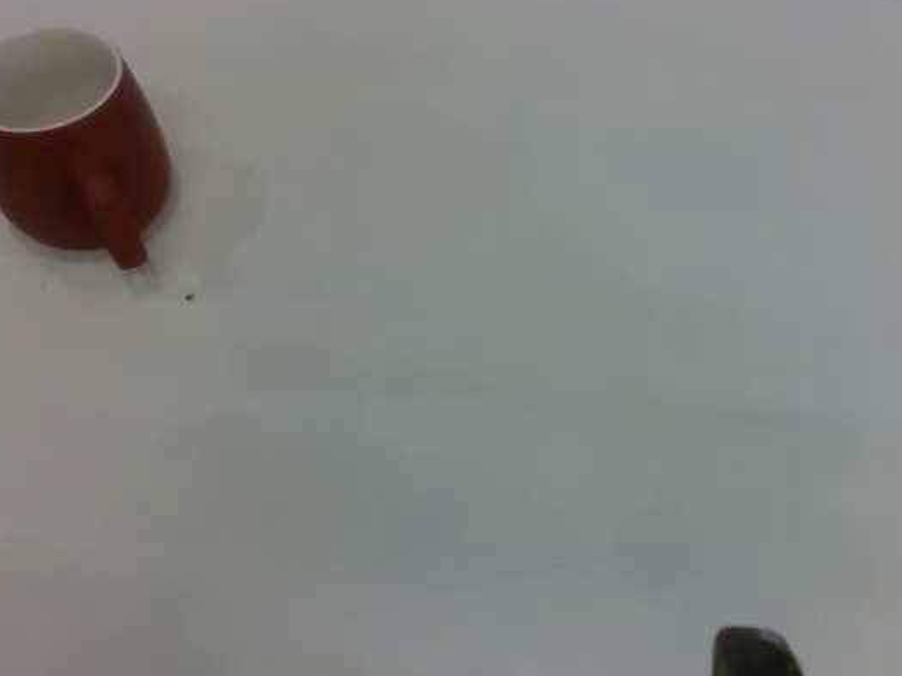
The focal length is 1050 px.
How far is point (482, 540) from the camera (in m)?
0.491
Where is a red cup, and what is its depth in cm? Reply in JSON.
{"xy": [78, 175], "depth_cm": 52.2}
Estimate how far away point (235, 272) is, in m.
0.566
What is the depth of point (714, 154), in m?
0.616
